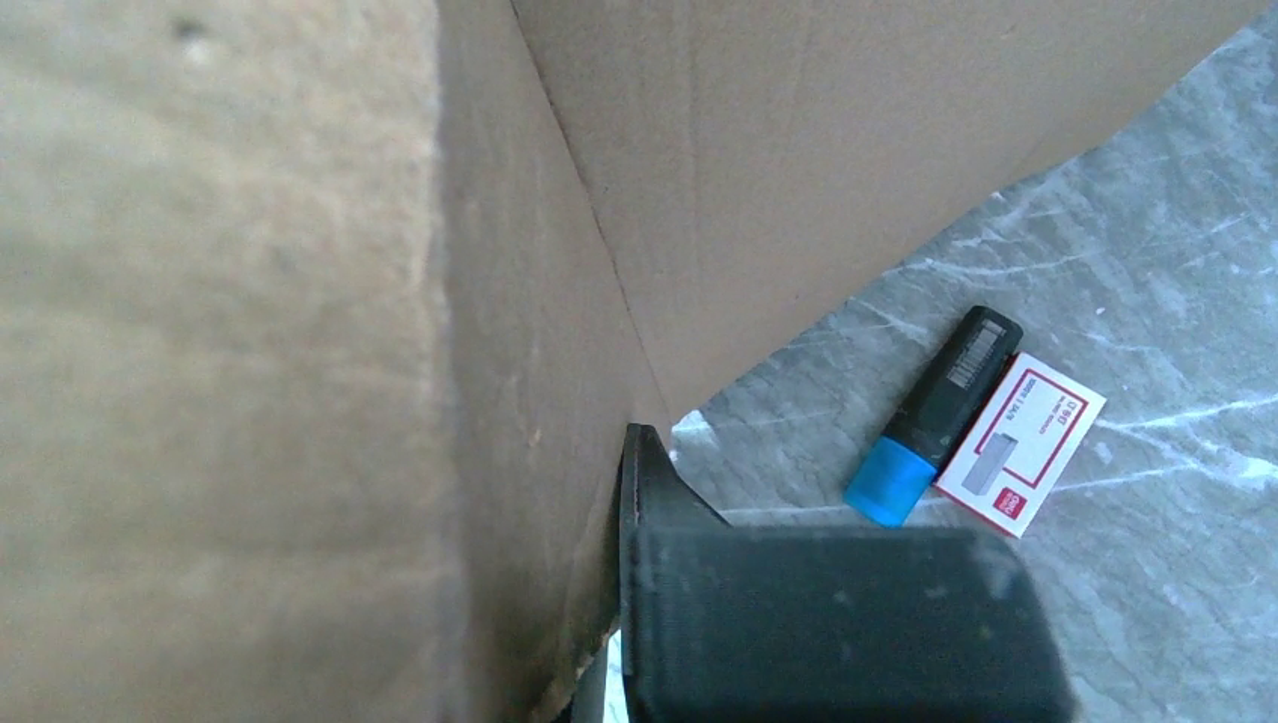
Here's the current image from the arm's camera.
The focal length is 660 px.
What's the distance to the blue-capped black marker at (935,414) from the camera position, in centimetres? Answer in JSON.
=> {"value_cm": 27.5}
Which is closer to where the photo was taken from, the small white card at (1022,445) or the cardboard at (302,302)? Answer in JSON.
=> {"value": "cardboard"}
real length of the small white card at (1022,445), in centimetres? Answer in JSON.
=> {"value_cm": 6.8}
